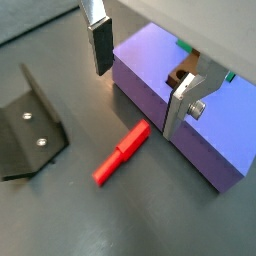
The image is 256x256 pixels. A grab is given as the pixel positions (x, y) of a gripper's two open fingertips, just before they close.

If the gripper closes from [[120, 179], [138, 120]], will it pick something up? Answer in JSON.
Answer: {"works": false, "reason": "blocked"}

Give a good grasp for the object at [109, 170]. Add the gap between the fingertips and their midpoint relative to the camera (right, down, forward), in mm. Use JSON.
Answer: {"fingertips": [[115, 143], [132, 166]], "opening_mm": 40, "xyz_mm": [-2, 30, 234]}

